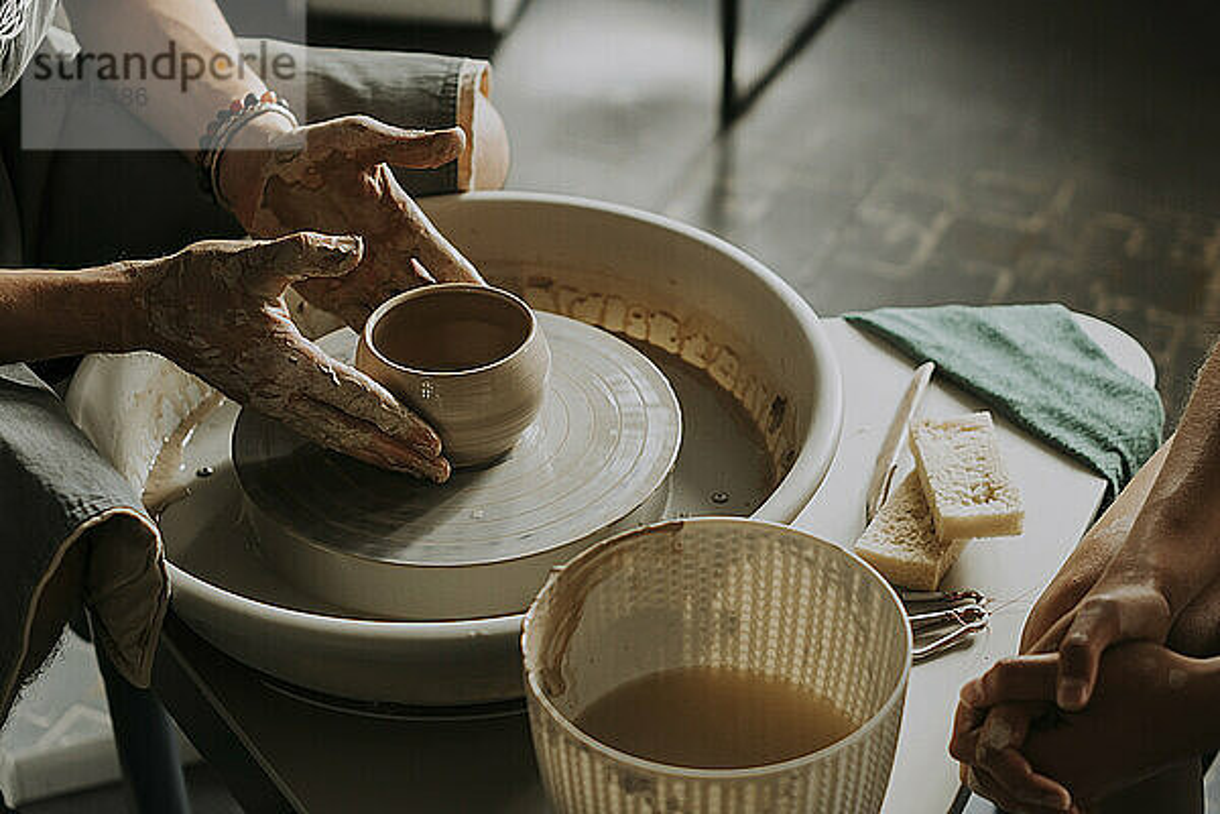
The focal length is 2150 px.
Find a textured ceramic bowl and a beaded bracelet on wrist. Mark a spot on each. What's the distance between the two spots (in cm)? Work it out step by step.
Textured ceramic bowl: at (460, 365), depth ≈ 126.1 cm
Beaded bracelet on wrist: at (228, 133), depth ≈ 136.2 cm
Difference in the image plane ≈ 21.4 cm
Depth difference = 136.2 - 126.1 = 10.1 cm
Straight-line distance = √(difference in the image plane² + depth difference²) = √(21.4² + 10.1²) = 23.7 cm
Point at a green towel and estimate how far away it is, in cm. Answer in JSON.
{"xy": [1035, 379], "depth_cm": 137.1}
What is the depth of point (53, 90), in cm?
145.0
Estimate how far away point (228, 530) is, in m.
1.270
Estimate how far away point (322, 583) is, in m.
1.207
